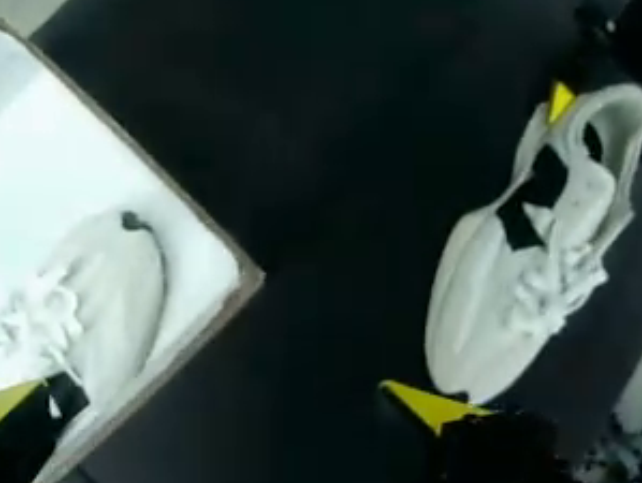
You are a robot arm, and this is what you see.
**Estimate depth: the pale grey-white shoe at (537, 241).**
30.8 centimetres

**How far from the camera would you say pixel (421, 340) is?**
36.2 centimetres

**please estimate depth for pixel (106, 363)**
28.3 centimetres

